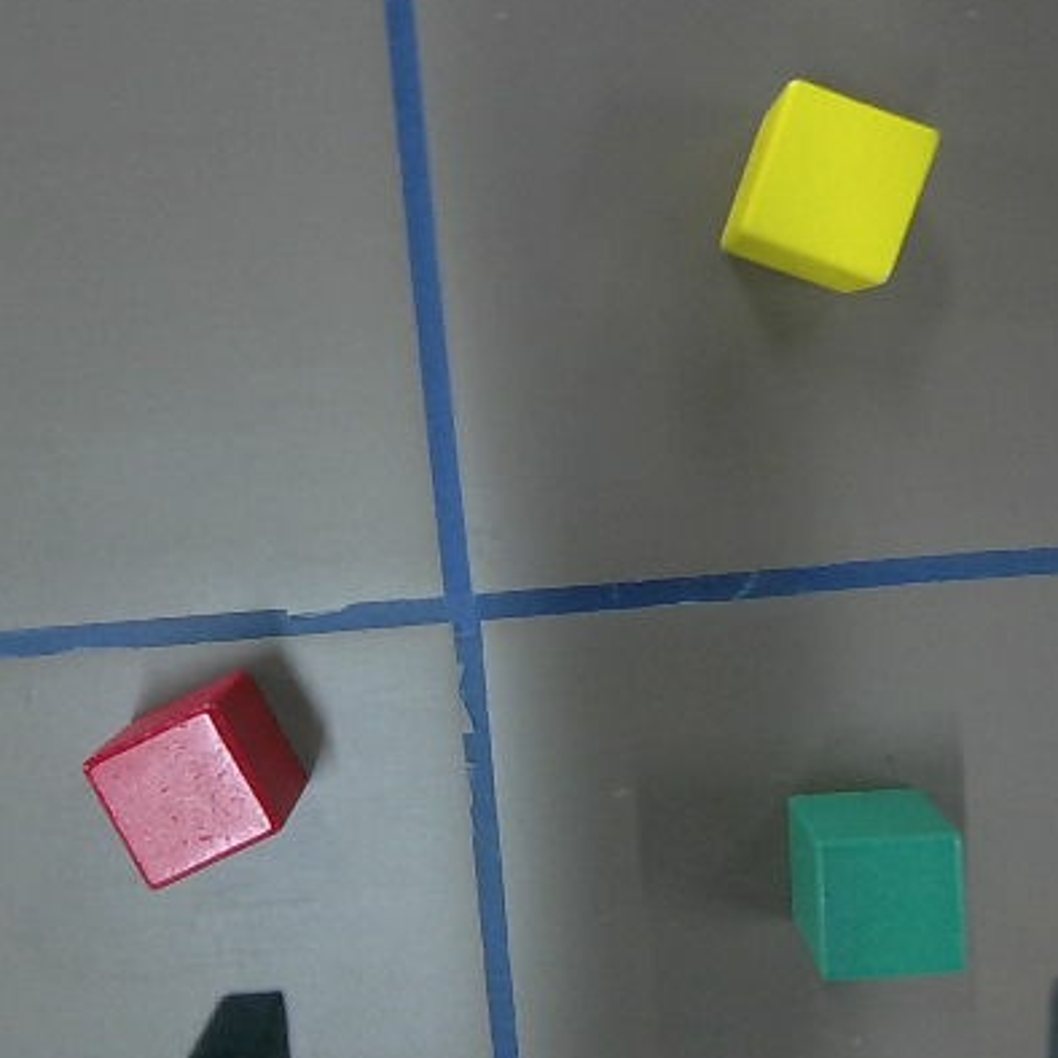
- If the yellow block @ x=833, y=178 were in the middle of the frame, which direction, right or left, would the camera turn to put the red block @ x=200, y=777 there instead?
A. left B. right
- A. left
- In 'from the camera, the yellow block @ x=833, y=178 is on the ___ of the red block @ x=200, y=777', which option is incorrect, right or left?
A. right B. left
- B. left
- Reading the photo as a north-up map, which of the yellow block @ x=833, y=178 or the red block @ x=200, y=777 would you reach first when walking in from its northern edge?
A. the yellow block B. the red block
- A. the yellow block
